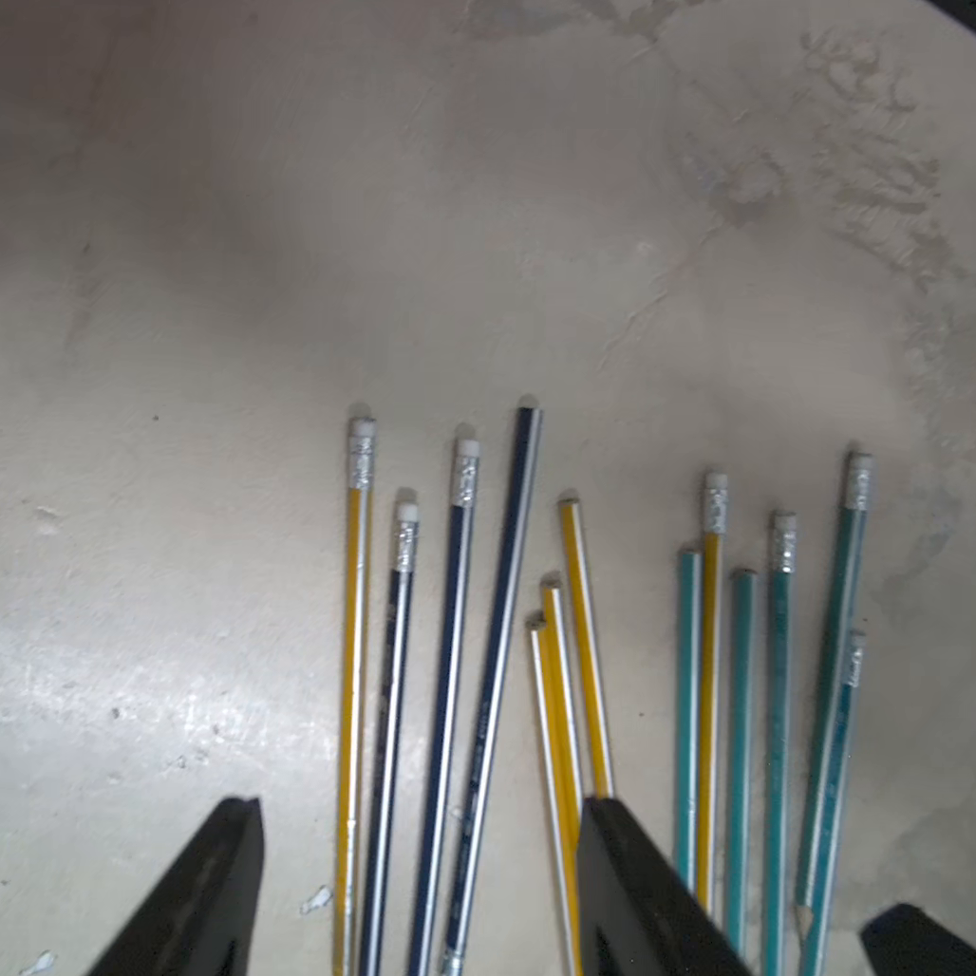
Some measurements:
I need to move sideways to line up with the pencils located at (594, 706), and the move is 0.05 m to the right.
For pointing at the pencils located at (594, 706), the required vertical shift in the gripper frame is down.
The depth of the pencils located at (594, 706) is 0.21 m.
